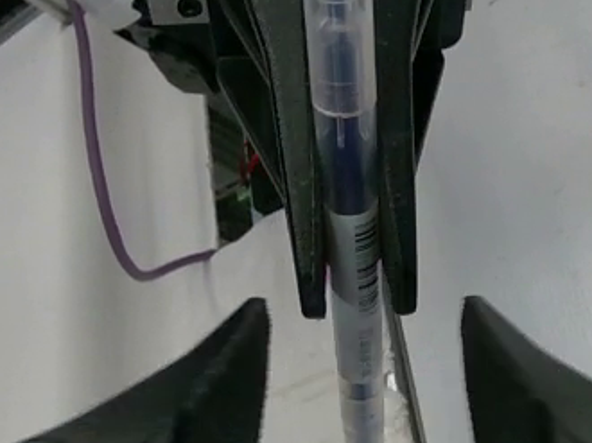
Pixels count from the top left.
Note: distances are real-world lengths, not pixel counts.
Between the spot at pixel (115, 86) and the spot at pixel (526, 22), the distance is 406 mm.
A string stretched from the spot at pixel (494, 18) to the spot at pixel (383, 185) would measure 367 mm.
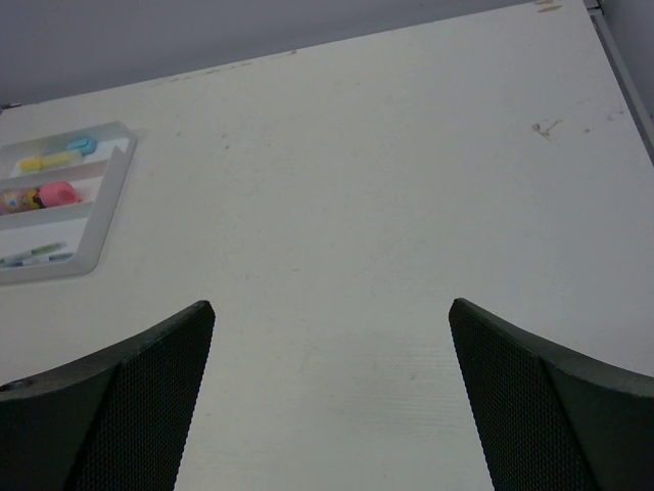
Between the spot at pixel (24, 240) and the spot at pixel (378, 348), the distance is 583 mm.
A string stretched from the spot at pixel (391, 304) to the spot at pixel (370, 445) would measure 139 mm.
